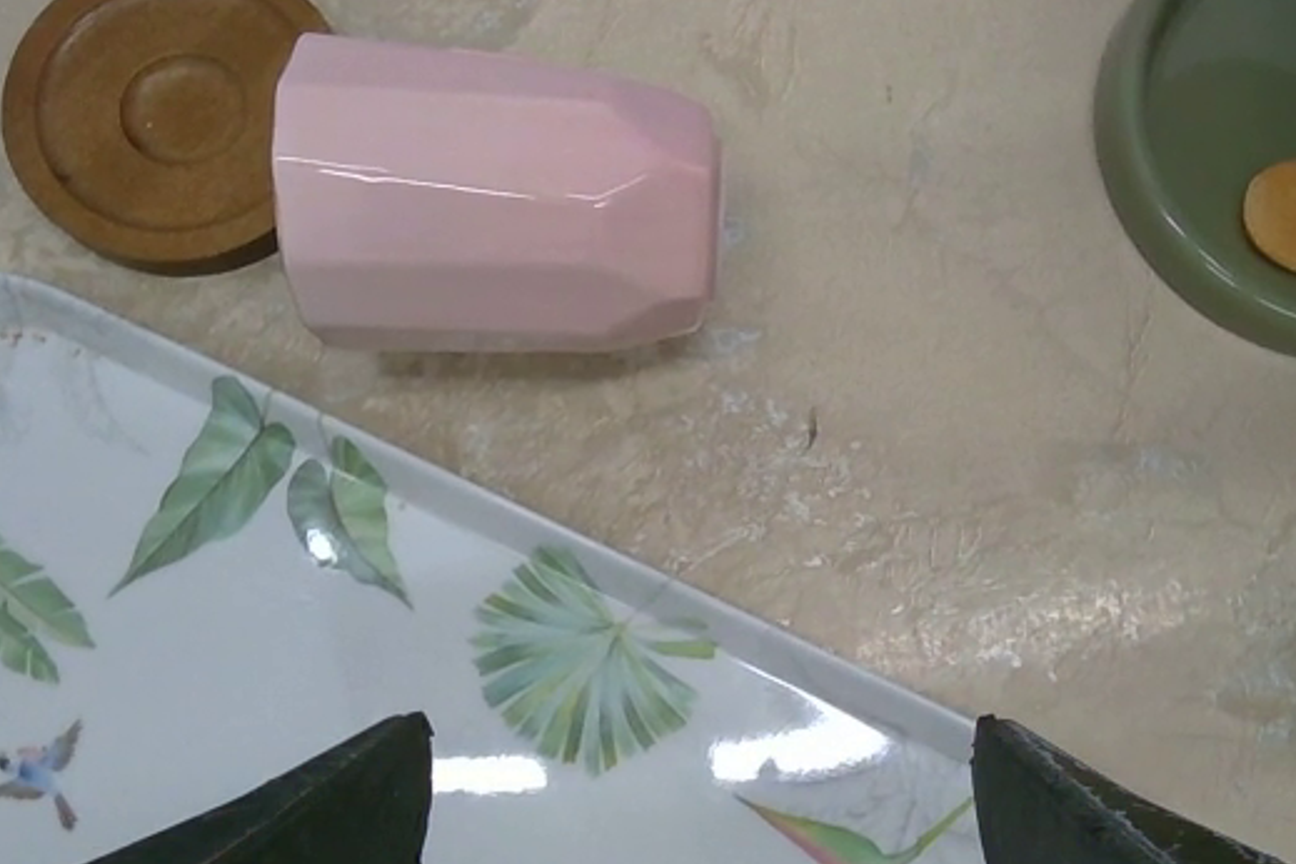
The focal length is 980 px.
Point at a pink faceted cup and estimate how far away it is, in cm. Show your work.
Pixel: (478, 203)
Edge pixels: (276, 189), (720, 206)
Size in pixels = √((720 − 276)² + (206 − 189)²) = 444 px
Physical size ≈ 11.1 cm
Distance from the camera = focal length × physical size / size in pixels = 980 × 11.1 / 444 = 24.5 cm
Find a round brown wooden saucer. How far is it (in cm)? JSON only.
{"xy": [141, 86], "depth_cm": 31.6}
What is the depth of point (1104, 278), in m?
0.330
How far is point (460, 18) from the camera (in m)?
0.333
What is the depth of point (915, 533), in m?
0.314
